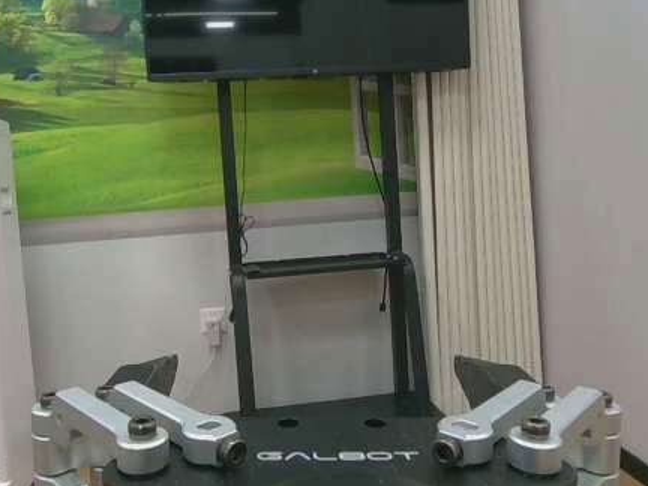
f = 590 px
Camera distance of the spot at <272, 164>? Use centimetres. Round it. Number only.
196
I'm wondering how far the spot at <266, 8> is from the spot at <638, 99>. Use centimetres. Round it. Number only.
101
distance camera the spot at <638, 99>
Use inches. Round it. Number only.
59
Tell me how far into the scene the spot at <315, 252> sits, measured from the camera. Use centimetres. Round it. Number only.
201
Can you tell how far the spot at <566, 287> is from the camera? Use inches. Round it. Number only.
74
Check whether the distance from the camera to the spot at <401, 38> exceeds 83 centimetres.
yes
